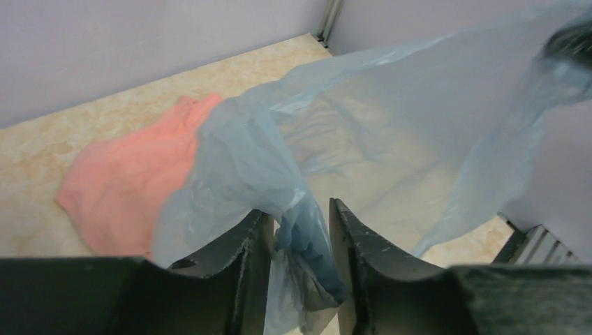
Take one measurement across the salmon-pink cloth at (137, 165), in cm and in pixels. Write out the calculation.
Real span ≈ 16.9 cm
Edge pixels: (92, 144), (181, 185)
Apparent span = √((181 − 92)² + (185 − 144)²) = 98 px
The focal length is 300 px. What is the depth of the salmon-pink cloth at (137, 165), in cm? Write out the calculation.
Distance from the camera = focal length × real span / apparent span = 300 × 16.9 / 98 = 51.7 cm
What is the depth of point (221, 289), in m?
0.063
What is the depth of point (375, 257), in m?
0.084
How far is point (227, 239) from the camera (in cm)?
9.7
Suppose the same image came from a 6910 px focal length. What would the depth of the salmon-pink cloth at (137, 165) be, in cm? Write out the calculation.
Distance from the camera = focal length × real span / apparent span = 6910 × 16.9 / 98 = 1191.6 cm
